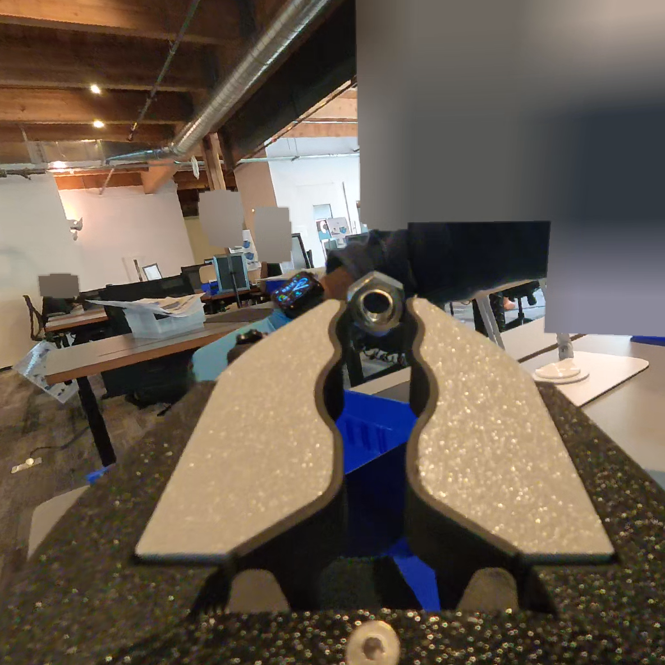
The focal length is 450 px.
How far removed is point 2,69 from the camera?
4.742m

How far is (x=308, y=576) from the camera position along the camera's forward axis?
0.241 ft

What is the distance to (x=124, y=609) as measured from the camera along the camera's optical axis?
0.190 feet

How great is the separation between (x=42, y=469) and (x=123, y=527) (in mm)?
3399

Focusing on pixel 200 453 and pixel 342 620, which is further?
pixel 200 453

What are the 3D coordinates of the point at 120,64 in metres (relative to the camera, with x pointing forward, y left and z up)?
(5.133, 2.198, 2.806)

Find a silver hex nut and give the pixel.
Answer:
(375, 302)

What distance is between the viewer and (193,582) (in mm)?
60

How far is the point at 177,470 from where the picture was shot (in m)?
0.076

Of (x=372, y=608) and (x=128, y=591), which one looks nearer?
(x=128, y=591)

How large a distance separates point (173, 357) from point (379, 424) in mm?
1577

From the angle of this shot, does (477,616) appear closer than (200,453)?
Yes

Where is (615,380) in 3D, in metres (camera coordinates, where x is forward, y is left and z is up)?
(0.564, -0.377, -0.065)

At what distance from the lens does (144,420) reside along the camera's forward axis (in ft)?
11.257

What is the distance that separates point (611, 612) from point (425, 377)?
0.052 meters

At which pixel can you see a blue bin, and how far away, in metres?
(367, 436), 0.413 metres

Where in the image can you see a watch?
(297,290)

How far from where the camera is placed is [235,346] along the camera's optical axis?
33.4 centimetres

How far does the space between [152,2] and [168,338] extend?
3776mm

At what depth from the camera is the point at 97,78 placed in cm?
506.4
